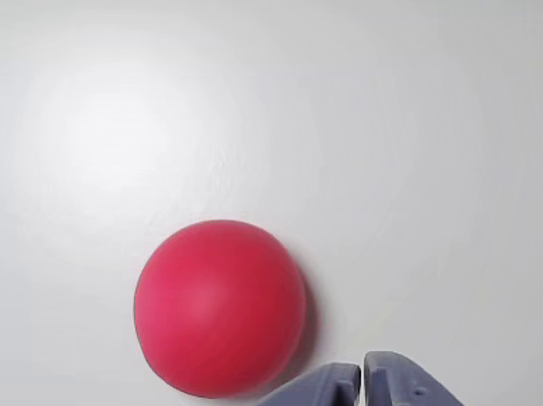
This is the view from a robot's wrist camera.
Q1. will need to grip the ball at x=222, y=309, how wide is it
A1. about 5.6 cm

Q2. Which sits in front relative to the camera, the tabletop at x=484, y=107 or the ball at x=222, y=309?
A2. the ball

Q3. Tell me how far it is between the ball at x=222, y=309 and the tabletop at x=484, y=107.
A3. about 14.1 cm

